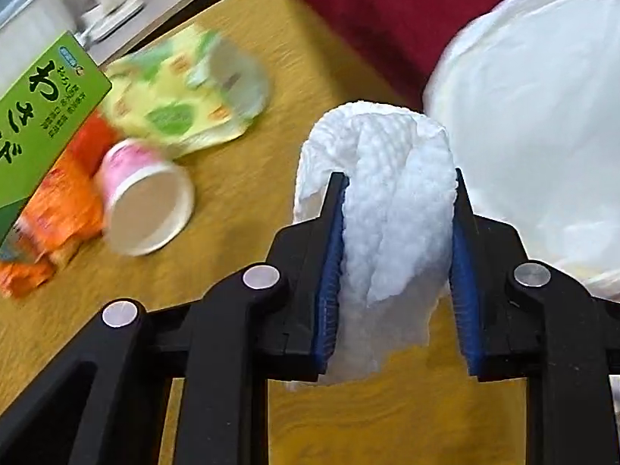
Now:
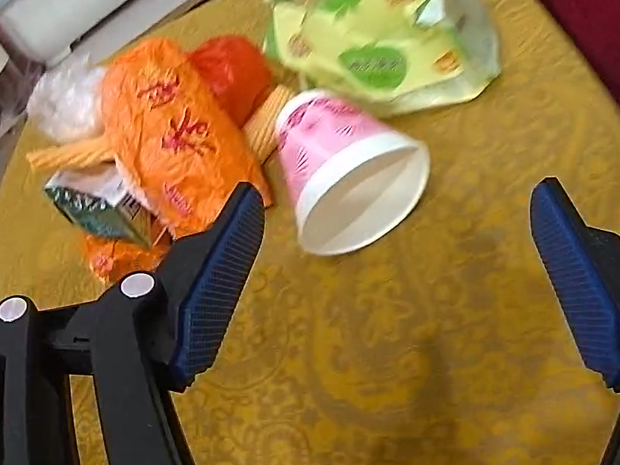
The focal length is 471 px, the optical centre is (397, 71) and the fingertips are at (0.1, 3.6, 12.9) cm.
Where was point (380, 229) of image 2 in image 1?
[168, 236]
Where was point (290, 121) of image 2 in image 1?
[109, 163]
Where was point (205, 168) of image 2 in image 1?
[60, 200]
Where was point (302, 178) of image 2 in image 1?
[108, 203]
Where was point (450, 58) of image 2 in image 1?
[224, 108]
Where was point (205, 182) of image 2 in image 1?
[61, 210]
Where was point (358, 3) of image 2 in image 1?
[158, 73]
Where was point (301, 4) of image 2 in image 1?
[126, 77]
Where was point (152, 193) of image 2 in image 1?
[29, 222]
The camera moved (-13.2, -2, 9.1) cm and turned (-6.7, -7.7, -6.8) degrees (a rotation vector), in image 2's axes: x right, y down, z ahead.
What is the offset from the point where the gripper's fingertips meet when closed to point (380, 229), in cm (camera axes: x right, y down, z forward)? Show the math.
In image 1: (168, 236)
Lens distortion: too large to triangulate
Estimated depth ~ 25.3 cm
Right of the camera ~ -0.9 cm
Down from the camera ~ 8.8 cm
Offset = (right, down, depth) - fingertips = (-0.9, 8.8, 25.3) - (0.1, 3.6, 12.9) = (-1.0, 5.2, 12.4) cm
Between the fingers? no
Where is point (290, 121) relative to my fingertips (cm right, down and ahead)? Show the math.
In image 1: (109, 163)
Lens distortion: too large to triangulate
Estimated depth ~ 27.3 cm
Right of the camera = (x - centre x) * depth / focal length = (290 - 397) * 27.3 / 471 = -6.2 cm
Down from the camera = (y - centre y) * depth / focal length = (121 - 71) * 27.3 / 471 = 2.9 cm
Offset = (right, down, depth) - fingertips = (-6.2, 2.9, 27.3) - (0.1, 3.6, 12.9) = (-6.3, -0.7, 14.4) cm
Between the fingers? no
